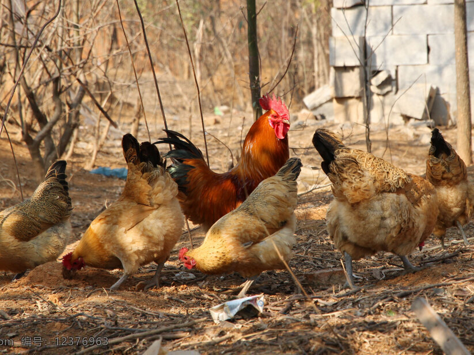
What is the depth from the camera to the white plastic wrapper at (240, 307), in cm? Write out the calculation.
Edges: (210, 314), (264, 302)
Physical size across the view ≈ 34.1 cm
Apparent size = √((264 - 210)² + (314 - 302)²) = 55 px
Focal length ≈ 510 px
Depth = focal length · physical size / apparent size = 510 · 34.1 / 55 = 316.2 cm
